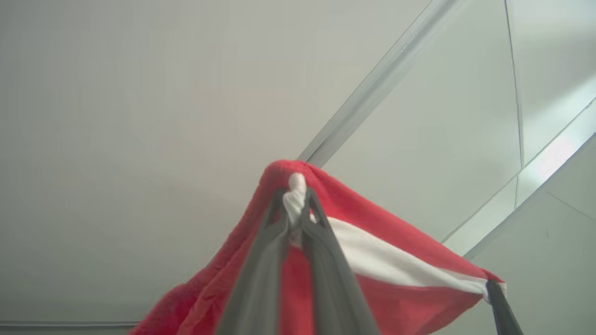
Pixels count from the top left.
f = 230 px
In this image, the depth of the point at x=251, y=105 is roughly 40.1 centimeters.
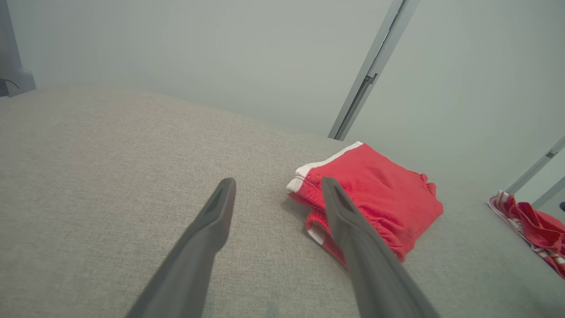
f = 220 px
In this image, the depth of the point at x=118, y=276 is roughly 14.7 centimeters.
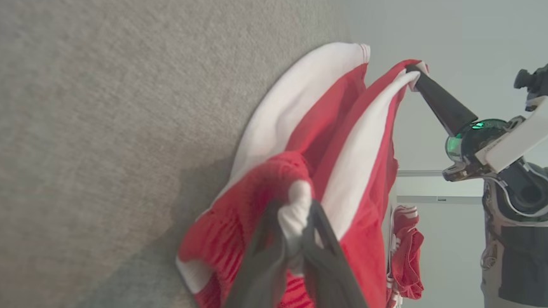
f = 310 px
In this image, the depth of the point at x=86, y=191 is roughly 9.2 centimeters.
